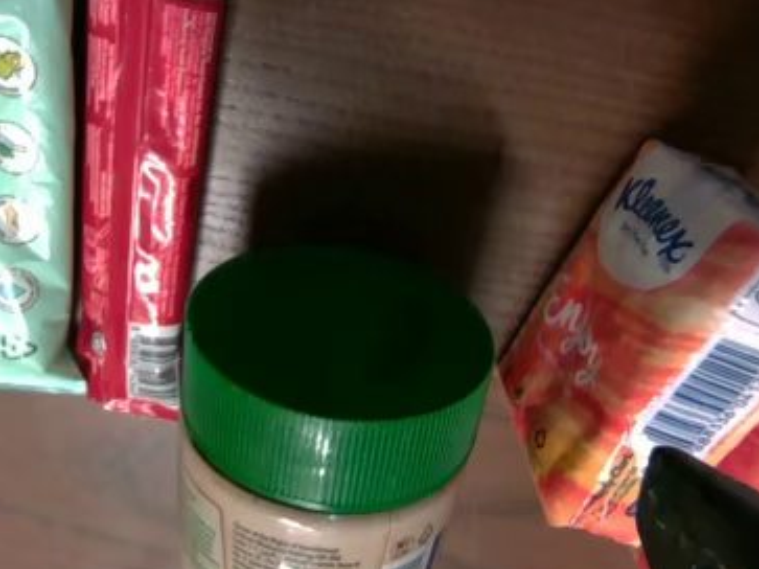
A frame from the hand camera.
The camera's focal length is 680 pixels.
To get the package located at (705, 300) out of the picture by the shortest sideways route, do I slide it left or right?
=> right
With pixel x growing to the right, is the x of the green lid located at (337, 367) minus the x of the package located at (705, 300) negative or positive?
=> negative
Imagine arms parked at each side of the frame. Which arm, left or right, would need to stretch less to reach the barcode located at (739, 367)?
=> right
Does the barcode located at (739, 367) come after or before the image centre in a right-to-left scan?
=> before
